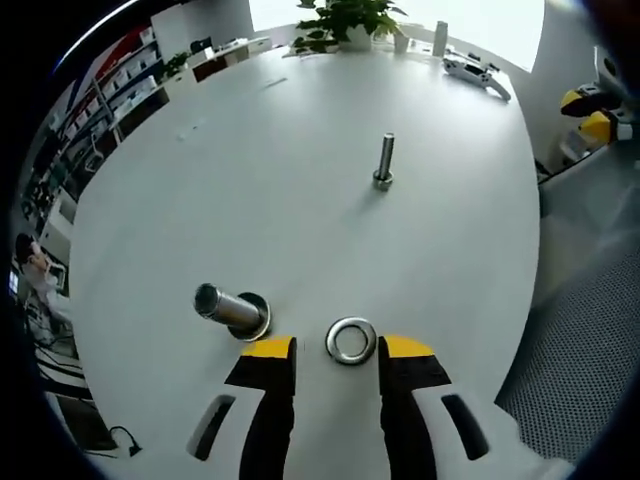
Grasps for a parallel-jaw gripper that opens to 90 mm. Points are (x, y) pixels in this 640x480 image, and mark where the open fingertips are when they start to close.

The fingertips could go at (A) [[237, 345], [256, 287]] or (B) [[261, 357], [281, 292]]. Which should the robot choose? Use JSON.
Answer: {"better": "A", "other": "misses"}

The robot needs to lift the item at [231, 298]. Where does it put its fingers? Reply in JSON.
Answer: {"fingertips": [[224, 341], [244, 281]]}

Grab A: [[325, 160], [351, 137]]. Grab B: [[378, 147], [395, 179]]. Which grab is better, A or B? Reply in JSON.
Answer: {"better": "B", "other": "misses"}

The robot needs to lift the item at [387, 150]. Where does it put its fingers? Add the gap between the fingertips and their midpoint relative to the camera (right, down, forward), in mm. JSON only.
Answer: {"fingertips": [[368, 161], [401, 162]], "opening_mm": 31, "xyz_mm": [46, -74, 178]}

